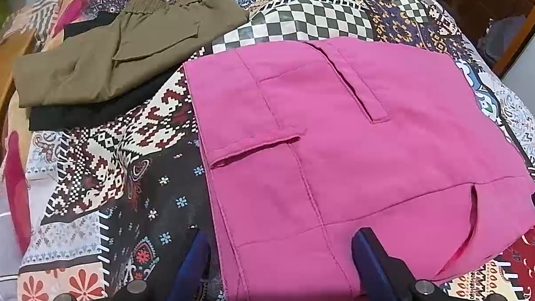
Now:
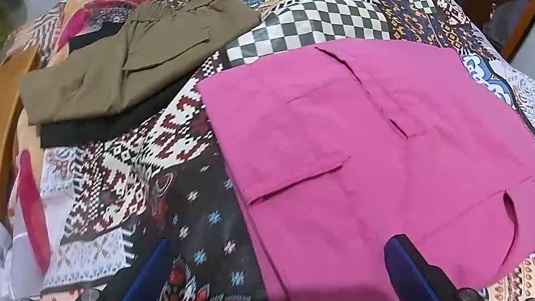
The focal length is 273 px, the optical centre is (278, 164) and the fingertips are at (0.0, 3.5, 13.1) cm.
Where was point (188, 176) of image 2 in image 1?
[162, 162]
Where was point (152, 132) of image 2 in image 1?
[137, 123]
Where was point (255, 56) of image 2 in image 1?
[238, 47]
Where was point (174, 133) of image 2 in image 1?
[156, 124]
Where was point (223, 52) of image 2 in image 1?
[209, 48]
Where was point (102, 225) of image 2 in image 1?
[82, 207]
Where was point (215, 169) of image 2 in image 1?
[187, 157]
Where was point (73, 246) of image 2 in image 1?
[52, 226]
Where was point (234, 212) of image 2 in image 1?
[200, 196]
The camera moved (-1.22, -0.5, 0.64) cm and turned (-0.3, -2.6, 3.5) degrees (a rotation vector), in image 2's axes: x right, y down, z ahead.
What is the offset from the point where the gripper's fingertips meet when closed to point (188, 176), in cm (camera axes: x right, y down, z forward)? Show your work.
Match in image 1: (162, 162)
Lens distortion: too large to triangulate
Estimated depth ≈ 16.4 cm
Right of the camera ≈ -5.6 cm
Down from the camera ≈ 0.8 cm
Offset = (right, down, depth) - fingertips = (-5.6, 0.8, 16.4) - (0.0, 3.5, 13.1) = (-5.6, -2.7, 3.3) cm
Between the fingers? no
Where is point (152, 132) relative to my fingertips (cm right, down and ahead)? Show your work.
Match in image 1: (137, 123)
Lens distortion: too large to triangulate
Estimated depth ≈ 22.3 cm
Right of the camera ≈ -11.2 cm
Down from the camera ≈ -2.8 cm
Offset = (right, down, depth) - fingertips = (-11.2, -2.8, 22.3) - (0.0, 3.5, 13.1) = (-11.2, -6.3, 9.2) cm
Between the fingers? no
